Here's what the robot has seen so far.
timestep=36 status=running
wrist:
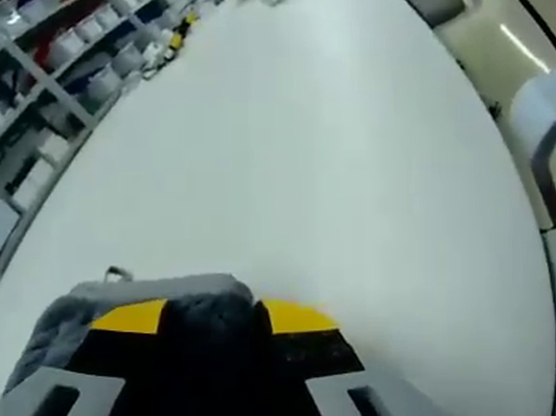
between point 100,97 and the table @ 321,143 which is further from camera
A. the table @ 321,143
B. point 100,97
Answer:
B.
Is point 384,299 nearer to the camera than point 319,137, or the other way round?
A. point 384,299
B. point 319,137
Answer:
A.
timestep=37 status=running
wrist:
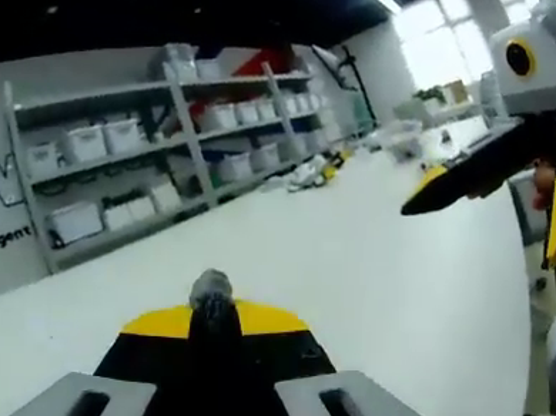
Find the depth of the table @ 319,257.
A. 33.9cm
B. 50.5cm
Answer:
B.
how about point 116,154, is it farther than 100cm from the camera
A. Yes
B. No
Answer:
A.
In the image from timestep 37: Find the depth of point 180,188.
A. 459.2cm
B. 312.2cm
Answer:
B.
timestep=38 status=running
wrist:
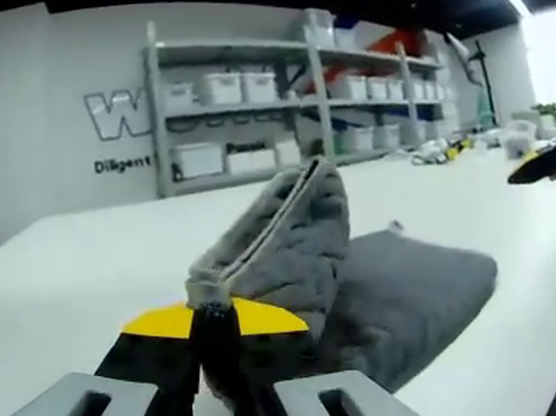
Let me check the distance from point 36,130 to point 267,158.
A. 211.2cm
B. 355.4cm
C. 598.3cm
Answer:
A.
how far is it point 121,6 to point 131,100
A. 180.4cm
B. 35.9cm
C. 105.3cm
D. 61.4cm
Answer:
C.
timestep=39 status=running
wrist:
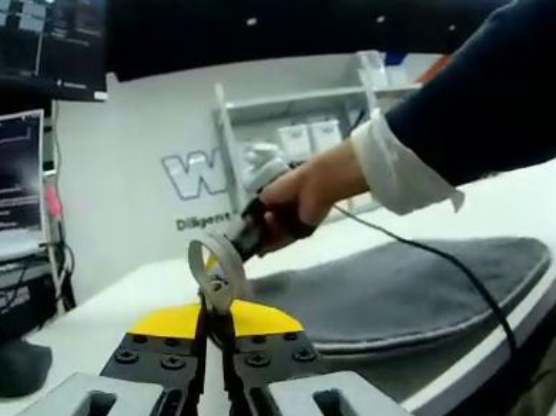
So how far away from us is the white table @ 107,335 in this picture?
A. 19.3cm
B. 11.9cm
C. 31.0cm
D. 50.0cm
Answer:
C.
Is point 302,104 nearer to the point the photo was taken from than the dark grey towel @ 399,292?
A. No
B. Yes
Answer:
A.
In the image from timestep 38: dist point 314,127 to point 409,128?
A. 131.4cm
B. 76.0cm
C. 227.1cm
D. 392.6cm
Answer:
A.
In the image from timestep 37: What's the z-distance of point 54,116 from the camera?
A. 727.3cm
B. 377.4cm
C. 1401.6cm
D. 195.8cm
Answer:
D.
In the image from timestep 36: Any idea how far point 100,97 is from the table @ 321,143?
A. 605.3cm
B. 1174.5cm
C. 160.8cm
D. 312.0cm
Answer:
D.
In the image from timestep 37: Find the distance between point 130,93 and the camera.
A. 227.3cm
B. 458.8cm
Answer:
A.
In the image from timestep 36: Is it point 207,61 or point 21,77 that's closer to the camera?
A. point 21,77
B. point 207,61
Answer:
B.
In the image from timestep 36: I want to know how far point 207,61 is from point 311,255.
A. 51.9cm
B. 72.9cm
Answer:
A.
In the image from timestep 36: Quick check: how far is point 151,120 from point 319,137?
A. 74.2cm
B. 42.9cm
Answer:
B.
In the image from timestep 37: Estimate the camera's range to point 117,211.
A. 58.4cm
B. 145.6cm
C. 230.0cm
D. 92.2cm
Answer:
C.
